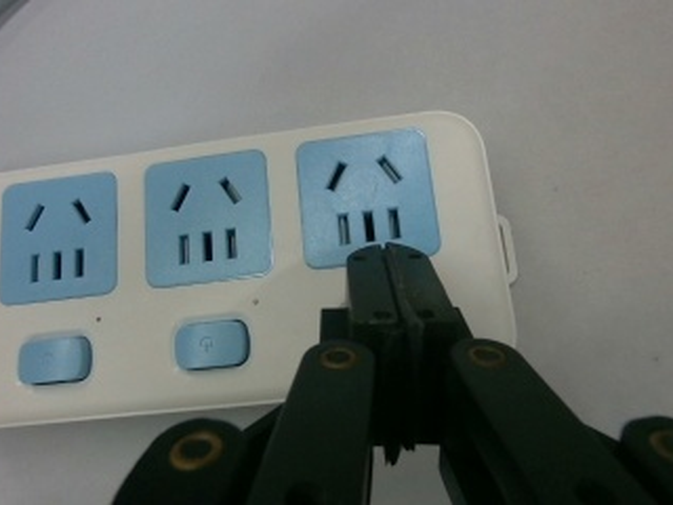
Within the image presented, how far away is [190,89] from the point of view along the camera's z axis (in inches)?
6.51

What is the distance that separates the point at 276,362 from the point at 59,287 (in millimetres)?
63

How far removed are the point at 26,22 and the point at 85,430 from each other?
0.16 meters

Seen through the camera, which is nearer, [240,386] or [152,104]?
[240,386]

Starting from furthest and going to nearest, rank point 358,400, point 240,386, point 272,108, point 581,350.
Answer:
point 272,108 → point 581,350 → point 240,386 → point 358,400

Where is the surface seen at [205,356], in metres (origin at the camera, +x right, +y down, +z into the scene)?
(-0.032, 0.026, 0.112)

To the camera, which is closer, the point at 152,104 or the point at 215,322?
the point at 215,322

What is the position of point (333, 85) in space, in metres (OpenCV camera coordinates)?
(-0.001, -0.058, 0.159)

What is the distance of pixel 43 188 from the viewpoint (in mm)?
130

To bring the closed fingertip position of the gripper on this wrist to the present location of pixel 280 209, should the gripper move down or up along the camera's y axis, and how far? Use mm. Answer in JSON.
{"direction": "up", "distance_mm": 19}

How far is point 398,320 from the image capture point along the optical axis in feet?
0.25

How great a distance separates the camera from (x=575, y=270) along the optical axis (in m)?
0.14

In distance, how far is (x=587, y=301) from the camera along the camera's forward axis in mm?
135

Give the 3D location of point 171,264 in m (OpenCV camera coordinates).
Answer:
(-0.043, 0.003, 0.120)

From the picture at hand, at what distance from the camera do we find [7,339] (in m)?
0.12

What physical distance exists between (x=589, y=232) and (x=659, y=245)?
2.1 cm

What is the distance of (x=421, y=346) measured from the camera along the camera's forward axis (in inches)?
2.95

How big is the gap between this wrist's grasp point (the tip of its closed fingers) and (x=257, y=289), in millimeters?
32

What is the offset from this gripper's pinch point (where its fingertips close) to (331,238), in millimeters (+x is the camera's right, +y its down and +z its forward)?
(-14, -11, 3)

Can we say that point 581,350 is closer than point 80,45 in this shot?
Yes

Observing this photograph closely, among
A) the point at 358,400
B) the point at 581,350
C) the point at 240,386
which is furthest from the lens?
the point at 581,350

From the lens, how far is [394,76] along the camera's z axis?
157 mm

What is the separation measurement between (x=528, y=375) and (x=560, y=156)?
0.10 metres

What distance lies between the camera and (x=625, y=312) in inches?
5.25

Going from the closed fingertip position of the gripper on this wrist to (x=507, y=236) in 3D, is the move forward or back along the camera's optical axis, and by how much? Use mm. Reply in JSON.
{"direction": "forward", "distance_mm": 23}

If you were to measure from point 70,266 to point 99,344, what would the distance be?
0.076 ft
